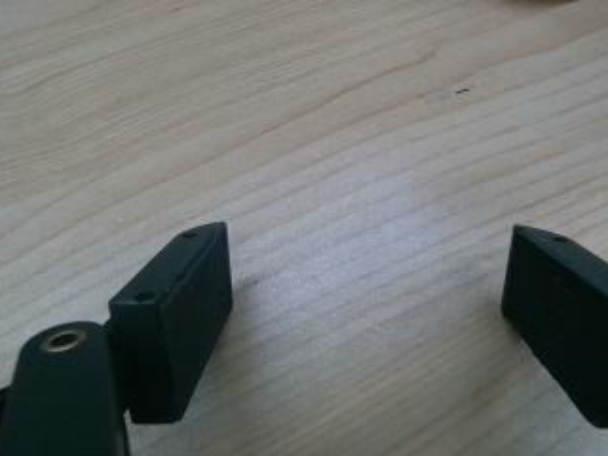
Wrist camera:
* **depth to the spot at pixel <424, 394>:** 94mm
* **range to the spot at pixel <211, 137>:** 134mm
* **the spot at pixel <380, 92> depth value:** 141mm
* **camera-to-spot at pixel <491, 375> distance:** 95mm
